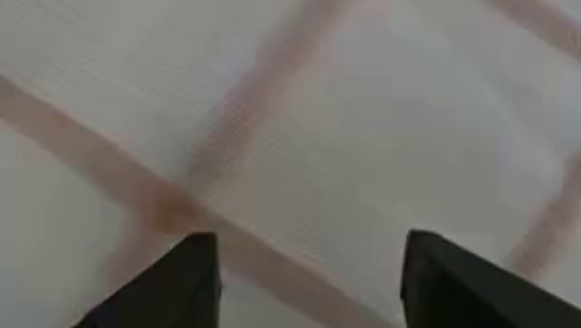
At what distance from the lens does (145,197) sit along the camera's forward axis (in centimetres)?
12.4

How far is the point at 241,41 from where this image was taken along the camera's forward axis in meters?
0.129

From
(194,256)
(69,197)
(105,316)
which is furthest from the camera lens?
(69,197)

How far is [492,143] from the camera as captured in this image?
13.3 centimetres

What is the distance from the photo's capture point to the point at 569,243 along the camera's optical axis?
0.437 feet

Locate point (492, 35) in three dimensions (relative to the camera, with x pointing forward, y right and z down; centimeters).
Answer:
(13.5, 3.8, -2.5)

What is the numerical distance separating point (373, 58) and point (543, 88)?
3.3 cm

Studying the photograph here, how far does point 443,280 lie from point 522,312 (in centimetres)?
1.2

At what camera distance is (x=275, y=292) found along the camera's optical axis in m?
0.126

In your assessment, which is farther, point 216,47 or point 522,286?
point 216,47

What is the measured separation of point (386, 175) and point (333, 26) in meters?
0.030

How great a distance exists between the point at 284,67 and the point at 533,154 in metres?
0.050

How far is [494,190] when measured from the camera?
0.132 metres

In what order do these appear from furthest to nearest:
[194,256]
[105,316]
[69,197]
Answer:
[69,197] → [194,256] → [105,316]

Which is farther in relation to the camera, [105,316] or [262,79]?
[262,79]

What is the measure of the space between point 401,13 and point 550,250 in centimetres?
5.2

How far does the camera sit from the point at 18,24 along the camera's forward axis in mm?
124

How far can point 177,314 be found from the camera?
7.5 centimetres

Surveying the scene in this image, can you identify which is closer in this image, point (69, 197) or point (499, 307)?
point (499, 307)

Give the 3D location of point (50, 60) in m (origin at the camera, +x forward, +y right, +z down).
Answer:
(0.124, -0.045, -0.019)

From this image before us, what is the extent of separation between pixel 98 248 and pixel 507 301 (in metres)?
0.072

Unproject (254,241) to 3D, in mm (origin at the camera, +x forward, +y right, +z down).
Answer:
(127, -7, 14)

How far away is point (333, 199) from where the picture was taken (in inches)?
5.05
